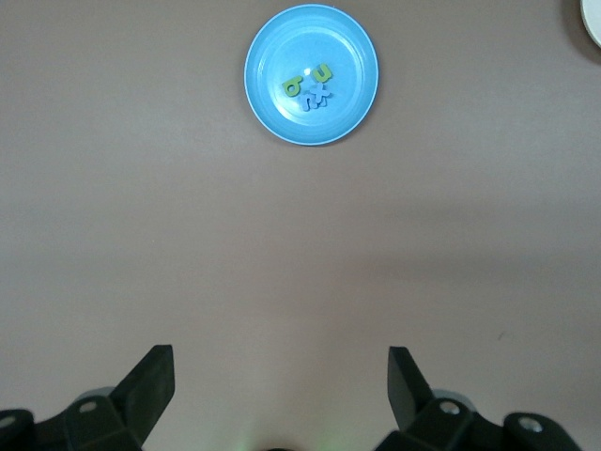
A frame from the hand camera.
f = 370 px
What depth would a depth sensor at the camera report for point 25,370? A rough figure will do. Say it as you would aloud.
sixty-seven centimetres
What depth would a depth sensor at the camera report for point 318,312? A rough figure will do. Say it as you would aloud.
sixty-three centimetres
What depth would a depth sensor at the camera report for point 236,81? A rough figure will do. Say it as you would aloud.
fifty-seven centimetres
What depth would a depth sensor at the camera report for point 145,97? A rough figure will do. Say it as you would aloud.
fifty-eight centimetres
